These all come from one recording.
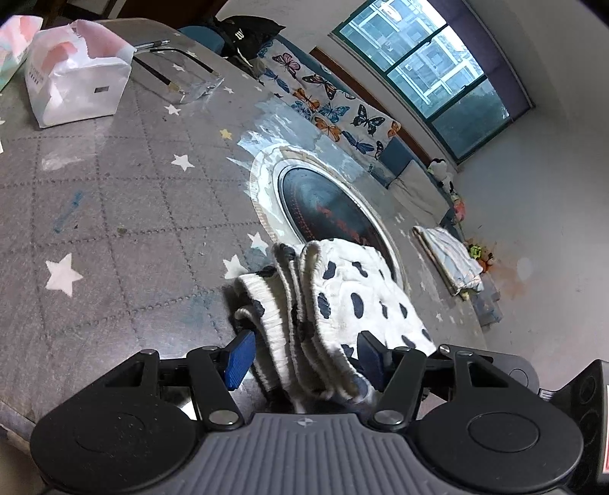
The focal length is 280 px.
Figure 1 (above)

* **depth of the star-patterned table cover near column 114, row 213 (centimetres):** 16.5
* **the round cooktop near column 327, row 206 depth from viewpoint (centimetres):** 41.5
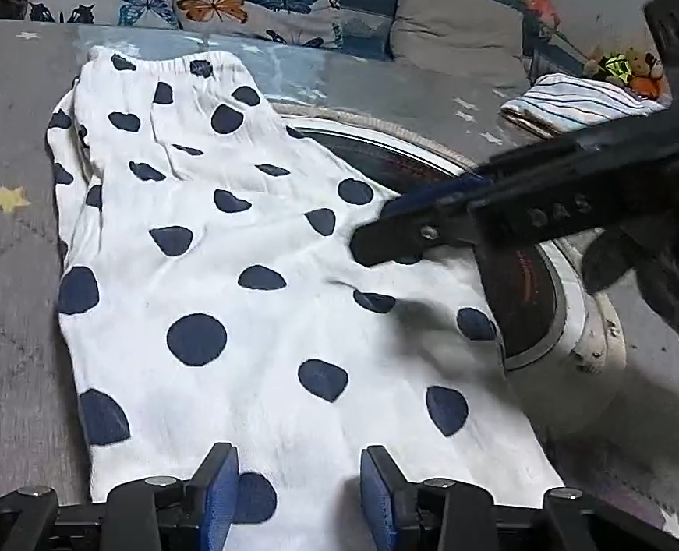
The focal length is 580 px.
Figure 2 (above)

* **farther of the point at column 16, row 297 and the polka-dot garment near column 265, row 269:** polka-dot garment near column 265, row 269
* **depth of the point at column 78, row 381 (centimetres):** 16.9
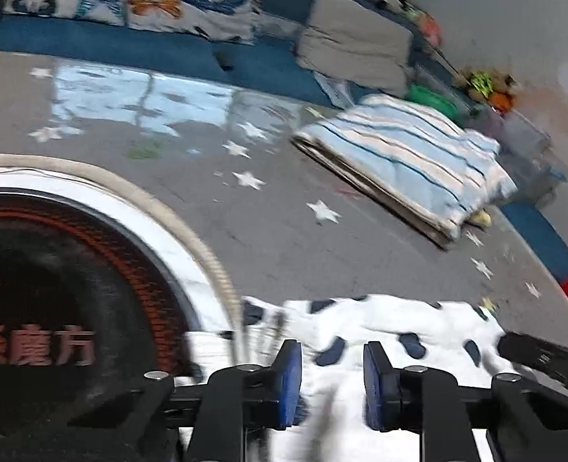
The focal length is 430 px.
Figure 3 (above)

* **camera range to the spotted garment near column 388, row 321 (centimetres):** 22.9
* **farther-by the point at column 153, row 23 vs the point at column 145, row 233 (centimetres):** 118.2
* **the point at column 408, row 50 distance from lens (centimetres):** 203.5
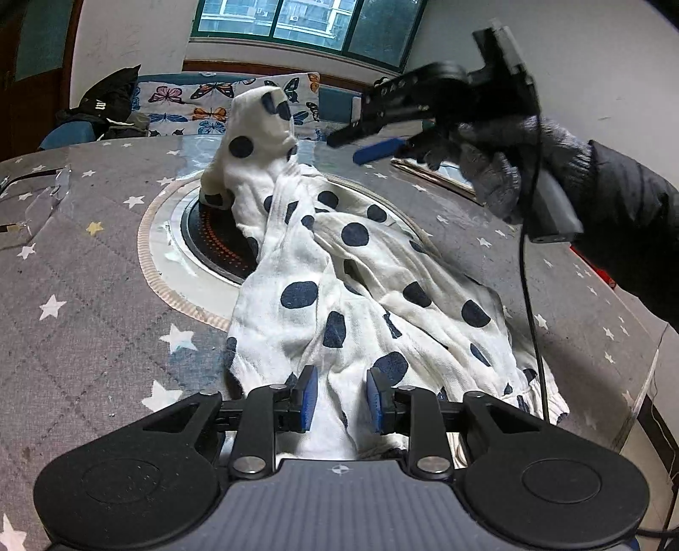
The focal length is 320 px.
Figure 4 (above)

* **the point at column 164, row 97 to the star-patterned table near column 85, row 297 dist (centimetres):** 182.1
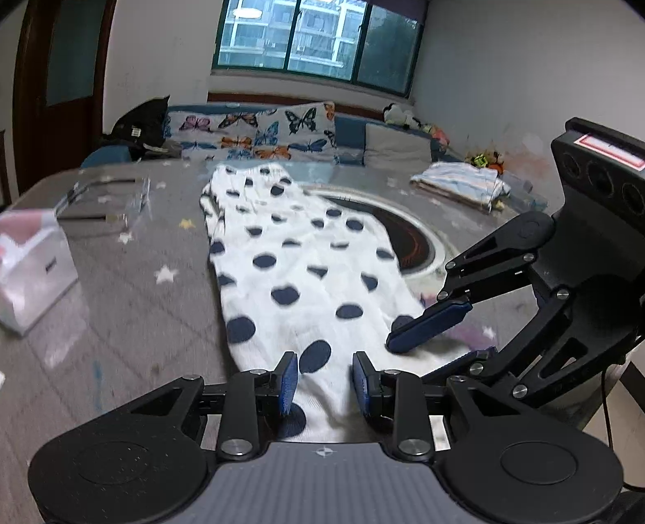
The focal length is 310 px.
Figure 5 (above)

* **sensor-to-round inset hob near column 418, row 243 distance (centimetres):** 41.1
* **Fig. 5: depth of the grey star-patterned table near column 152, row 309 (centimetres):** 21.6
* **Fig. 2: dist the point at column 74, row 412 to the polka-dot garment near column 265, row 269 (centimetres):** 10.9
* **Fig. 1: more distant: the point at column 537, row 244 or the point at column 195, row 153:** point at column 537, row 244
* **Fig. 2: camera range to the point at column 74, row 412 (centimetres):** 17.8
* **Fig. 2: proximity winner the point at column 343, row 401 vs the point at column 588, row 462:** point at column 343, row 401
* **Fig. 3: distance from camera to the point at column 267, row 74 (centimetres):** 154.8
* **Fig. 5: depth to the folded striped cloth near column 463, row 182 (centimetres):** 66.3
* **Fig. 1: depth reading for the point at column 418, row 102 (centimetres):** 247.4
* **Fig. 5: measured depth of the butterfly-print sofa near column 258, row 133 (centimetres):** 185.3
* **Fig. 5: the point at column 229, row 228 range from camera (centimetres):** 31.3
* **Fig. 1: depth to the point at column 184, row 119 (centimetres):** 28.1
